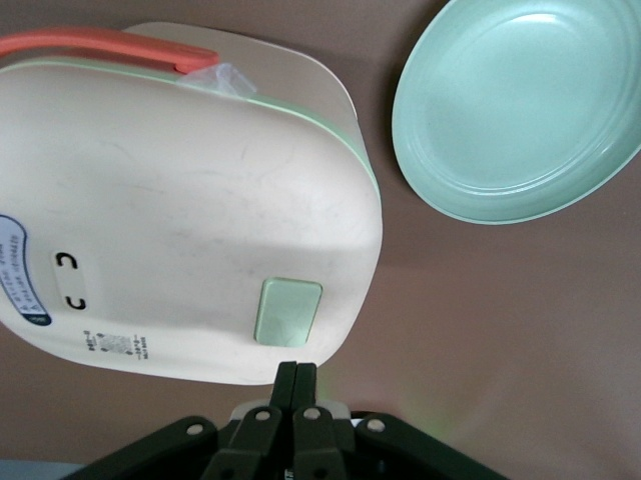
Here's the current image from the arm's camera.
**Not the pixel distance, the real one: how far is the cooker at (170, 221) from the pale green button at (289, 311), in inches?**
Around 2.6 inches.

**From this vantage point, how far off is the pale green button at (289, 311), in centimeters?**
I'd say 17.5 centimeters.

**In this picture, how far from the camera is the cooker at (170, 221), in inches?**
Estimated at 5.7 inches.

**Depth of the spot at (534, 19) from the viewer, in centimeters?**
It's 26.4 centimeters away.

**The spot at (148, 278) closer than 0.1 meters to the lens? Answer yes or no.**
no

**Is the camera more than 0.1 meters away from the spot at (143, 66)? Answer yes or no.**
yes

